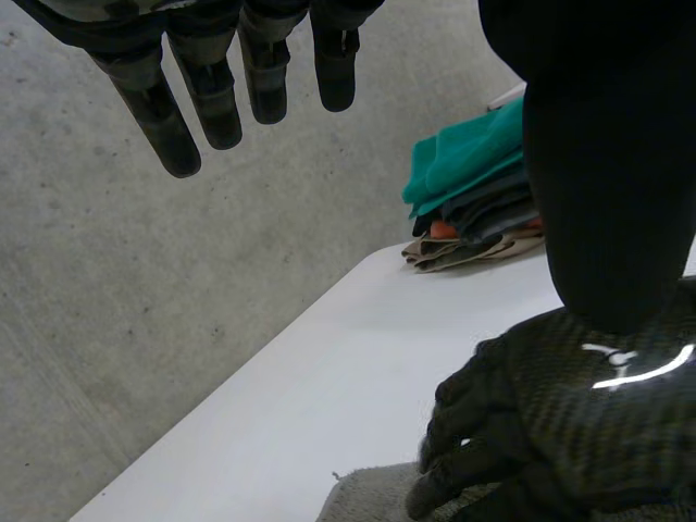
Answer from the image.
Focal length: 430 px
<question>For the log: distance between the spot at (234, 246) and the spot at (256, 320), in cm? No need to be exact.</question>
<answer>14 cm</answer>
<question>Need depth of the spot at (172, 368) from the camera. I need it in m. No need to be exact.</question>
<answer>0.65 m</answer>
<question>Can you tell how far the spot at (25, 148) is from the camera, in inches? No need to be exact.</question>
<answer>22 in</answer>
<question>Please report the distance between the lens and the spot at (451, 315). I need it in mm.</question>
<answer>535 mm</answer>
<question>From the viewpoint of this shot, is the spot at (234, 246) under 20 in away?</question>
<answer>No</answer>
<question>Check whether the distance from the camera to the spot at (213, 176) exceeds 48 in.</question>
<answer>No</answer>
